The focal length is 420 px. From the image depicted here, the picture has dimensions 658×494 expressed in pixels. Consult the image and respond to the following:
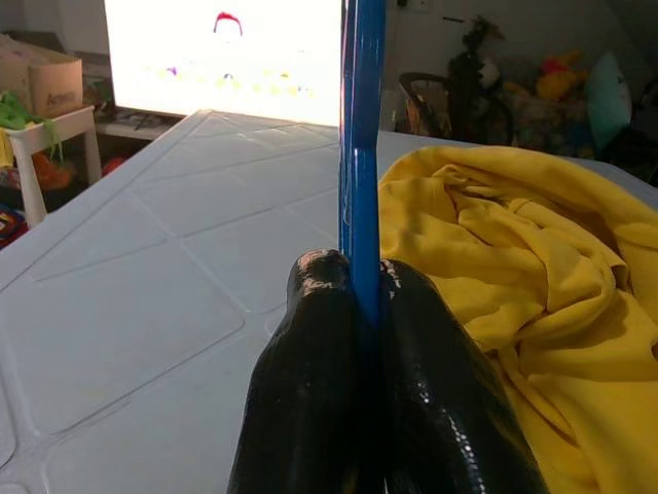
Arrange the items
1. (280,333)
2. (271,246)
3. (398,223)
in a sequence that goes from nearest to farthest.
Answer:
(280,333) < (398,223) < (271,246)

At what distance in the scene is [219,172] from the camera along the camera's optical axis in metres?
0.454

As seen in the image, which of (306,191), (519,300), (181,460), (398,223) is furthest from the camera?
(306,191)

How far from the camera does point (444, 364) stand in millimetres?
61

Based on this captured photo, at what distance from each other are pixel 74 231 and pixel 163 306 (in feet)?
0.379

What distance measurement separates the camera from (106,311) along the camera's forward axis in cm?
23.6

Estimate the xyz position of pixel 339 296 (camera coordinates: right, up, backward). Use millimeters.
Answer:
(1, -9, -74)

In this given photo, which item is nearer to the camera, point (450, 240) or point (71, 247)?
point (450, 240)

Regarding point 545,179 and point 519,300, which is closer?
point 519,300

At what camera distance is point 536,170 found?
26.6 centimetres

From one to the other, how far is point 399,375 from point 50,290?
25.2cm

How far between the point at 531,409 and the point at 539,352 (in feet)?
0.088

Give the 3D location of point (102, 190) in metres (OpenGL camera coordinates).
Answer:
(-0.203, 0.048, -0.370)

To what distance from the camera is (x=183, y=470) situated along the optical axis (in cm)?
16.3

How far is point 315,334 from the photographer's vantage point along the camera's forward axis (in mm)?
65

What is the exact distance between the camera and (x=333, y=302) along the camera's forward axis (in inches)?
2.84

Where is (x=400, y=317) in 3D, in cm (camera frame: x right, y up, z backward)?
(1.1, -1.2, -6.9)

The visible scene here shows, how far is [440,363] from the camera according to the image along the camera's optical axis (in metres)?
0.061

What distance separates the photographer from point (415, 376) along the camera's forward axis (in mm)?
60

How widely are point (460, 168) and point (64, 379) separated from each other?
267 millimetres

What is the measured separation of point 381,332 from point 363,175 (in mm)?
37
